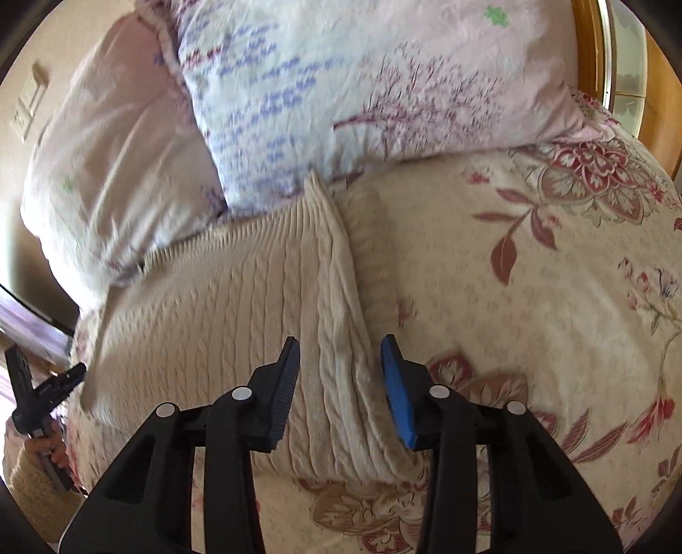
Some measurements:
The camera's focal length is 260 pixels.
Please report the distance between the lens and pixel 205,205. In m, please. The camera sees pixel 205,205 at a depth of 0.280 meters.
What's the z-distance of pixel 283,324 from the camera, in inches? From the lens, pixel 283,324 is about 6.8 inches away.
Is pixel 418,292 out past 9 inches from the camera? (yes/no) no
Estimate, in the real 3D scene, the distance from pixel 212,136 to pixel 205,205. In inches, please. The distance from pixel 212,136 to pixel 205,205 is 3.7 inches.
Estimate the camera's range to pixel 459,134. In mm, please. Pixel 459,134 has a depth from the camera of 175 millimeters.
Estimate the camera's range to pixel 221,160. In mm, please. The camera sees pixel 221,160 at a depth of 224 millimeters.
